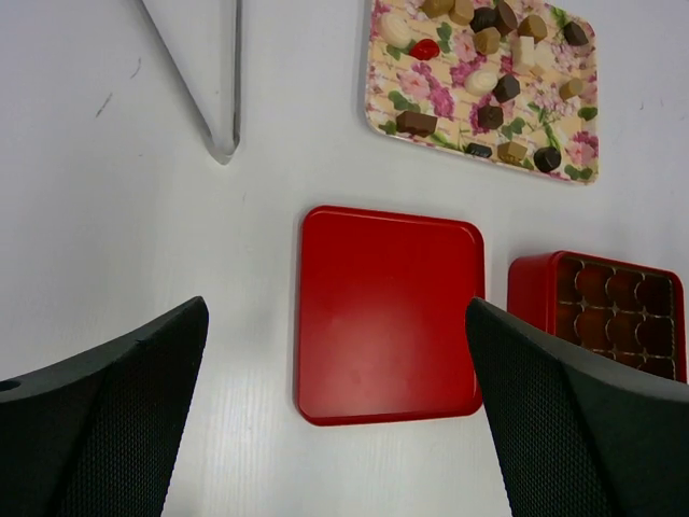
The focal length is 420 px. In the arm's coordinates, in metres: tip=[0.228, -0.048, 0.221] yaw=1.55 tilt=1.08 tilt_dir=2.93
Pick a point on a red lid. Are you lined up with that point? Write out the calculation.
Red lid: pixel (389, 282)
Going straight down, the gripper lands at: (252, 323)
Gap right in the image ≈ 0.123 m
Gap up in the image ≈ 0.039 m
Image right, in the arm's axes = (cos(yaw), sin(yaw)) = (cos(1.55), sin(1.55)) = (0.021, 1.000)
Image up, in the arm's axes = (-sin(yaw), cos(yaw)) = (-1.000, 0.021)
Move = gap right × image right + gap up × image up = 0.123 × (0.021, 1.000) + 0.039 × (-1.000, 0.021) = (-0.036, 0.124) m
New position = tip + move = (0.228, -0.048) + (-0.036, 0.124) = (0.192, 0.076) m
Length of the move = √((-0.036)² + 0.124²) = 0.129 m
Lined up (within 0.02 m)? 0.129 ≥ 0.02, so no
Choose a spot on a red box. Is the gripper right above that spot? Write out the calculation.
Red box: pixel (618, 309)
Going straight down, the gripper lands at: (252, 323)
Gap right in the image ≈ 0.363 m
Gap up in the image ≈ 0.017 m
Image right, in the arm's axes = (cos(yaw), sin(yaw)) = (cos(1.55), sin(1.55)) = (0.021, 1.000)
Image up, in the arm's axes = (-sin(yaw), cos(yaw)) = (-1.000, 0.021)
Move = gap right × image right + gap up × image up = 0.363 × (0.021, 1.000) + 0.017 × (-1.000, 0.021) = (-0.009, 0.363) m
New position = tip + move = (0.228, -0.048) + (-0.009, 0.363) = (0.219, 0.315) m
Length of the move = √((-0.009)² + 0.363²) = 0.363 m
Lined up (within 0.02 m)? 0.363 ≥ 0.02, so no
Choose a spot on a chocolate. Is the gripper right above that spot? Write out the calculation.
Chocolate: pixel (412, 123)
Going straight down, the gripper lands at: (252, 323)
Gap right in the image ≈ 0.139 m
Gap up in the image ≈ 0.188 m
Image right, in the arm's axes = (cos(yaw), sin(yaw)) = (cos(1.55), sin(1.55)) = (0.021, 1.000)
Image up, in the arm's axes = (-sin(yaw), cos(yaw)) = (-1.000, 0.021)
Move = gap right × image right + gap up × image up = 0.139 × (0.021, 1.000) + 0.188 × (-1.000, 0.021) = (-0.185, 0.143) m
New position = tip + move = (0.228, -0.048) + (-0.185, 0.143) = (0.043, 0.095) m
Length of the move = √((-0.185)² + 0.143²) = 0.234 m
Lined up (within 0.02 m)? 0.234 ≥ 0.02, so no
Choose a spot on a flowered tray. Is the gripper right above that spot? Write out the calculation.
Flowered tray: pixel (403, 83)
Going straight down, the gripper lands at: (252, 323)
Gap right in the image ≈ 0.137 m
Gap up in the image ≈ 0.238 m
Image right, in the arm's axes = (cos(yaw), sin(yaw)) = (cos(1.55), sin(1.55)) = (0.021, 1.000)
Image up, in the arm's axes = (-sin(yaw), cos(yaw)) = (-1.000, 0.021)
Move = gap right × image right + gap up × image up = 0.137 × (0.021, 1.000) + 0.238 × (-1.000, 0.021) = (-0.235, 0.142) m
New position = tip + move = (0.228, -0.048) + (-0.235, 0.142) = (-0.007, 0.094) m
Length of the move = √((-0.235)² + 0.142²) = 0.275 m
Lined up (within 0.02 m)? 0.275 ≥ 0.02, so no
